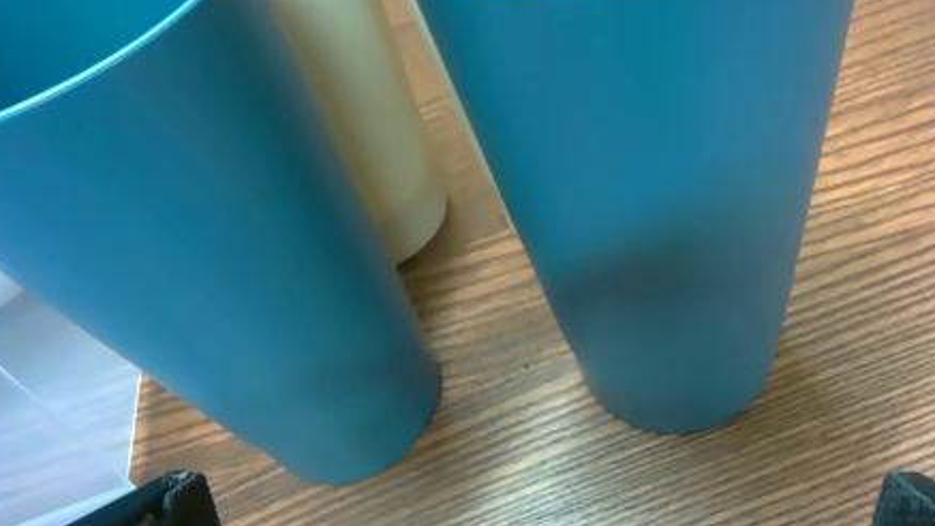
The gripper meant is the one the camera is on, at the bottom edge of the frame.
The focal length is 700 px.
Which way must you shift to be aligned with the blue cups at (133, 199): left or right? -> left
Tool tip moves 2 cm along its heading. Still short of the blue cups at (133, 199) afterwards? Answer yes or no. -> yes
